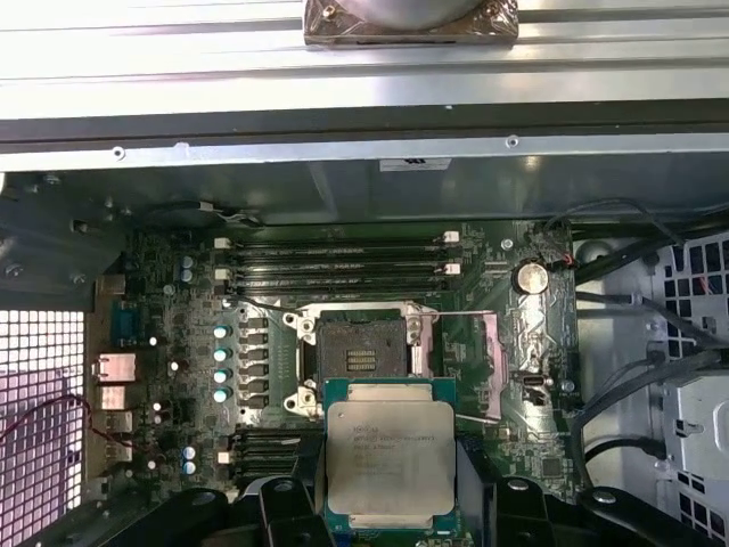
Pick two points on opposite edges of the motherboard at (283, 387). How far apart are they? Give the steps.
Actual size ≈ 30.0 cm
Edges: (102, 391), (579, 381)
Apparent size = √((579 − 102)² + (391 − 381)²) = 477 px
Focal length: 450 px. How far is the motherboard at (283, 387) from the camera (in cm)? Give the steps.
Distance = focal length × actual size ÷ apparent size = 450 × 30.0 ÷ 477 = 28.3 cm
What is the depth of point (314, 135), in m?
0.157
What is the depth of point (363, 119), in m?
0.156
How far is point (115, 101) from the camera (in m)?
0.335
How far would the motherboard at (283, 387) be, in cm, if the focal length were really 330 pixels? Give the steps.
Distance = focal length × actual size ÷ apparent size = 330 × 30.0 ÷ 477 = 20.8 cm
